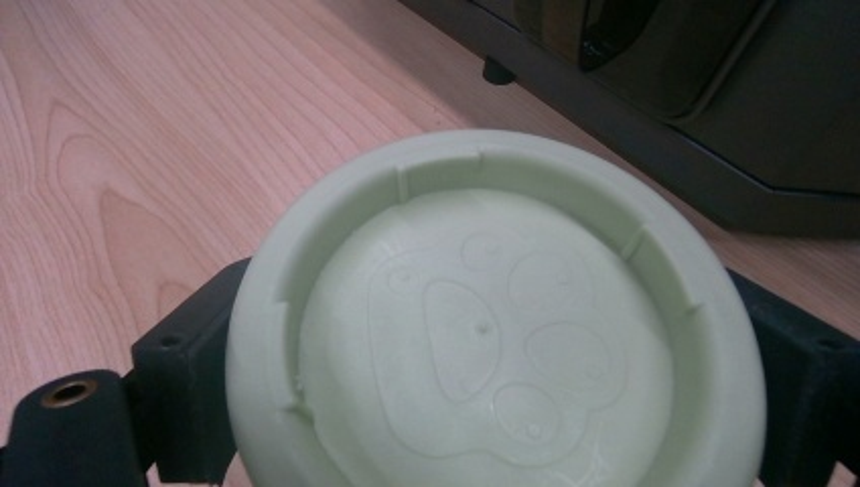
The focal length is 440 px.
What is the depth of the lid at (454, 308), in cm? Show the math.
Real size ≈ 7.5 cm
Endpoints: (234, 308), (743, 308)
Size in pixels = 743 - 234 = 509 px
Depth = focal length × real size / size in pixels = 440 × 7.5 / 509 = 6.5 cm
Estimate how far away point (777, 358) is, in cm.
6.4
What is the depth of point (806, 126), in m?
0.12
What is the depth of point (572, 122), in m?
0.20
